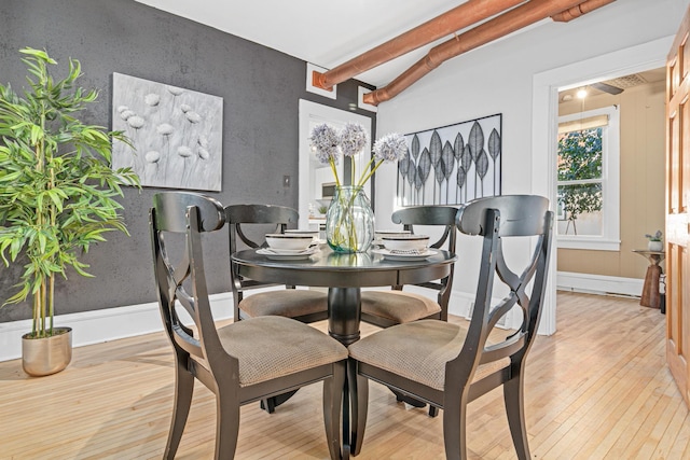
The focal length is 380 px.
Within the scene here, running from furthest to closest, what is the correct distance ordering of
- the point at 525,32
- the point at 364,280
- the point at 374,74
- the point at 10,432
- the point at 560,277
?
the point at 560,277 > the point at 374,74 > the point at 525,32 > the point at 10,432 > the point at 364,280

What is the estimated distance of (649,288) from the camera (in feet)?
13.5

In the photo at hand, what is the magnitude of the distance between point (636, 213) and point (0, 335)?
6.41m

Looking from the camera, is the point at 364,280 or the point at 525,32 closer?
the point at 364,280

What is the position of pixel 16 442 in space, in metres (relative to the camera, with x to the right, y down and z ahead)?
(-1.36, 0.88, 1.55)

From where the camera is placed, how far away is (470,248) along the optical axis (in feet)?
12.2

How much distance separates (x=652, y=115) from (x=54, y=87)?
235 inches

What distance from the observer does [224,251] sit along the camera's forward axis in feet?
11.3

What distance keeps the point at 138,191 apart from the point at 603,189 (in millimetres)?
5456

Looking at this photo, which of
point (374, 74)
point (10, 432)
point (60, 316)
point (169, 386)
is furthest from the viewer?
point (374, 74)

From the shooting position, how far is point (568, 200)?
5328 millimetres

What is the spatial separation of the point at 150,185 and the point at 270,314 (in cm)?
178

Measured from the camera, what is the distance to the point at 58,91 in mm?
2201

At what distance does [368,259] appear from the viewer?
1.46m

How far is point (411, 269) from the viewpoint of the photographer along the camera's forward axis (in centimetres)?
130

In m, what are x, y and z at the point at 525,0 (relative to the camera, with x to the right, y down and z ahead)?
(1.19, -1.51, 2.47)

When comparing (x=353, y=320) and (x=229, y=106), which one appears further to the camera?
(x=229, y=106)

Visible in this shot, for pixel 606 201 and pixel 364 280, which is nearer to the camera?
pixel 364 280

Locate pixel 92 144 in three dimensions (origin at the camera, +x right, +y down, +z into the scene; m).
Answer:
(-1.54, -0.52, 2.29)

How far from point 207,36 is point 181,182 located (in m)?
1.31

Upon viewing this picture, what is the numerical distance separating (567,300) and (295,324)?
14.0 feet

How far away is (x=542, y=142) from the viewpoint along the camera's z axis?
10.2 ft

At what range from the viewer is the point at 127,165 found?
2846mm
